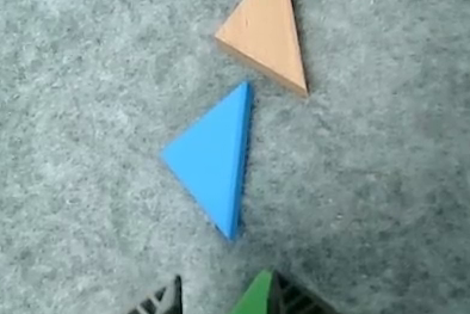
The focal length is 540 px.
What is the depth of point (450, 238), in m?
0.140
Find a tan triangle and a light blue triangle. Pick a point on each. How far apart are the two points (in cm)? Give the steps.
Tan triangle: at (259, 34), depth ≈ 16.3 cm
Light blue triangle: at (206, 157), depth ≈ 16.2 cm
Difference across the image ≈ 4.0 cm
Depth difference = 16.3 - 16.2 = 0.1 cm
Distance = sqrt(difference across the image^2 + depth difference^2) = sqrt(4.0^2 + 0.1^2) = 4.0 cm
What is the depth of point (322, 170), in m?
0.156
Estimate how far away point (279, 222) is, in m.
0.156
